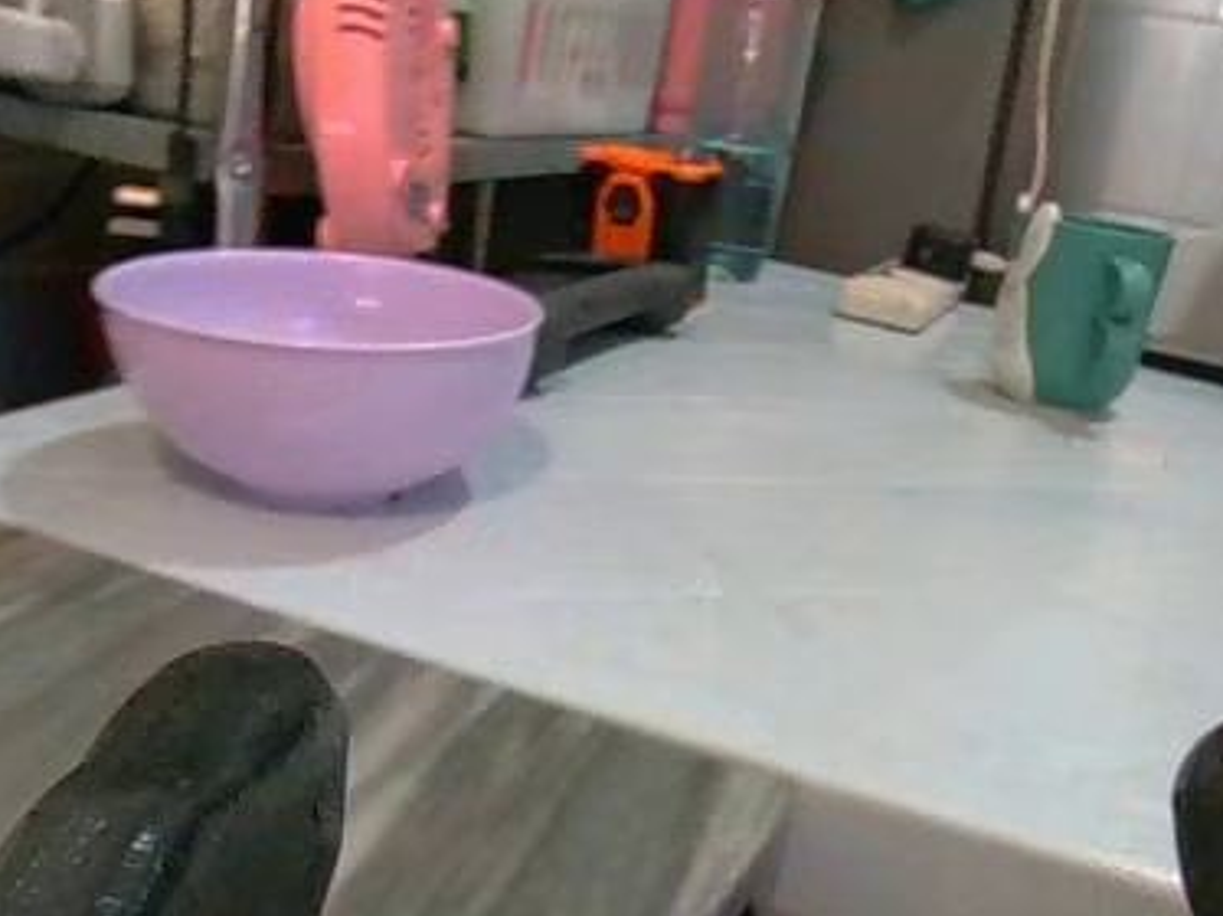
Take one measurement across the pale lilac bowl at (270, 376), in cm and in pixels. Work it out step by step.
Physical size ≈ 12.7 cm
Edges: (125, 376), (524, 376)
Size in the image = 524 − 125 = 399 px
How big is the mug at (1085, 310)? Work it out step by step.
Physical size ≈ 9.3 cm
Edges: (1058, 402), (1112, 224)
Size in the image = √((1112 − 1058)² + (402 − 224)²) = 186 px
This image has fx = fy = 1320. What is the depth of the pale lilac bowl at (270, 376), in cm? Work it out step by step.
Distance = focal length × physical size / size in the image = 1320 × 12.7 / 399 = 42.0 cm
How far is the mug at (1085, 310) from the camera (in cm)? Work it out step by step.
Distance = focal length × physical size / size in the image = 1320 × 9.3 / 186 = 66.0 cm
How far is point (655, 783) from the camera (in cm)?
31.1
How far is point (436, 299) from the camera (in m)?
0.505
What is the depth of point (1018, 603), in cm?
44.9
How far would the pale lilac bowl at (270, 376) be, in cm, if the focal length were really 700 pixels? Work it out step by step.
Distance = focal length × physical size / size in the image = 700 × 12.7 / 399 = 22.3 cm
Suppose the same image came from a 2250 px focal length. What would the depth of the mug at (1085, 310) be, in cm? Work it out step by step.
Distance = focal length × physical size / size in the image = 2250 × 9.3 / 186 = 112.5 cm
